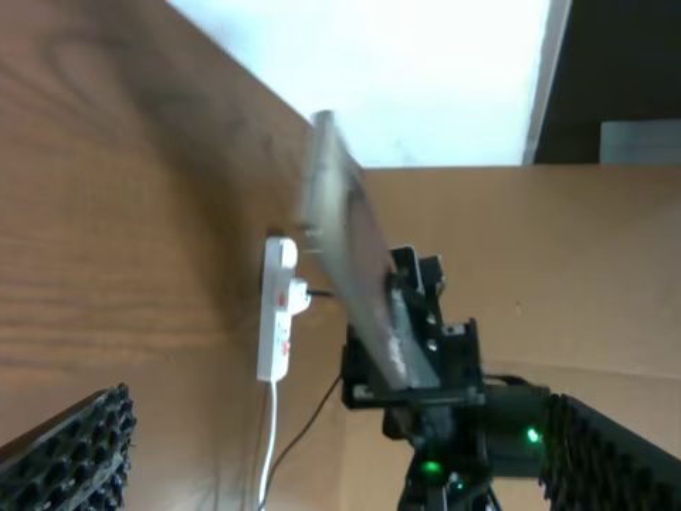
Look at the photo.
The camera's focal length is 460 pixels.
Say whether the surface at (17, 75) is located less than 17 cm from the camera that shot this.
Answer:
No.
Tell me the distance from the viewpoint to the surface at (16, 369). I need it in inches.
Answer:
13.1 in.
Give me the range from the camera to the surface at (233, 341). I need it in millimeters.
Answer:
Depth: 606 mm.
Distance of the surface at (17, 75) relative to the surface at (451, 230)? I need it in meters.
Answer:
It comes to 0.829 m.
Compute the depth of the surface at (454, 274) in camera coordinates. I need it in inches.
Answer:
Looks like 39.1 in.
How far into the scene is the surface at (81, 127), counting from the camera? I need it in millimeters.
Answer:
Looks like 374 mm.
